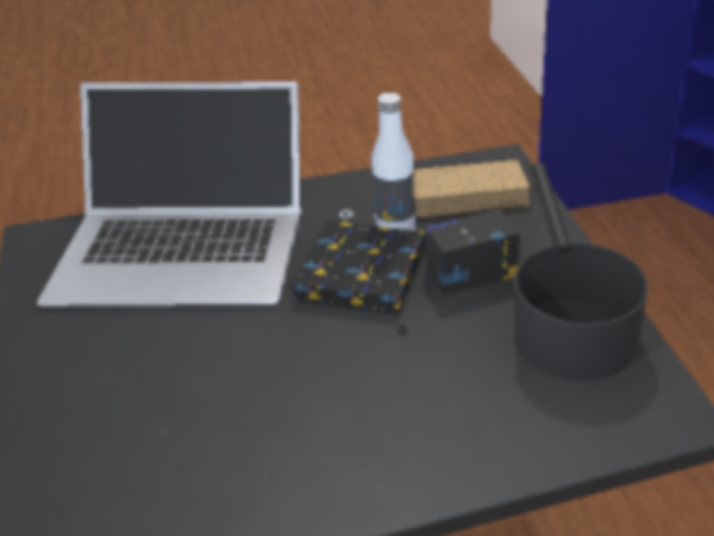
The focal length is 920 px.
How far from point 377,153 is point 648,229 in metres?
1.501

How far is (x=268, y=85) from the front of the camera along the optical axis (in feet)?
4.781

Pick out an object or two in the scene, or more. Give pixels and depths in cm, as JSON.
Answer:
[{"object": "box", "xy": [361, 268], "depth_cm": 131.3}, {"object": "pot", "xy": [578, 297], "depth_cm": 126.6}, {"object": "laptop", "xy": [183, 197], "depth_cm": 148.8}]

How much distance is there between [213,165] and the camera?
4.849 ft

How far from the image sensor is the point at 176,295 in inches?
52.20

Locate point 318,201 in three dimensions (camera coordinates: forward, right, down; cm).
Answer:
(151.7, -6.1, -10.7)

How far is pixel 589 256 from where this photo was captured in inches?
48.11

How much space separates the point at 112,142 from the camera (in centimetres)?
149.1

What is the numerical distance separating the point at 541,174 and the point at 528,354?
290mm

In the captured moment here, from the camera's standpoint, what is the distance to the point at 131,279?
1363 mm

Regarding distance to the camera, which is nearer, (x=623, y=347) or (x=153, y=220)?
(x=623, y=347)

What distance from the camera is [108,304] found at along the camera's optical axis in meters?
1.324

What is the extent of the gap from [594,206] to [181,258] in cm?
163.5

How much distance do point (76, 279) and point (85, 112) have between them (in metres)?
0.283

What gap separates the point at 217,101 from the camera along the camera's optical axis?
1467 mm

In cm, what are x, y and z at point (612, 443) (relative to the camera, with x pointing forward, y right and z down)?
(105.8, 29.8, 20.6)
